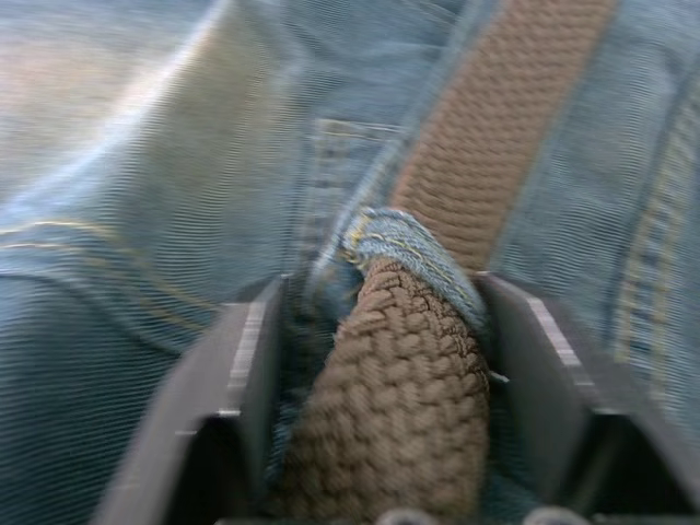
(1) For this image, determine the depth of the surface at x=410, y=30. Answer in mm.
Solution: Approx. 149 mm
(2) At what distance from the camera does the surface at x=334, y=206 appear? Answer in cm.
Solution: Approx. 11.5 cm
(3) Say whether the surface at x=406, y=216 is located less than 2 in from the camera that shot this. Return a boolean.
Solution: False
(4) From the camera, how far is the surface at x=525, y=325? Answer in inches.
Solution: Approx. 2.9 in
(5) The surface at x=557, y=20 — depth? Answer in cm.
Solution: Approx. 13.1 cm
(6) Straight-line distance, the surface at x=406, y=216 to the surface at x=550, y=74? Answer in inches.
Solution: Approx. 2.7 in
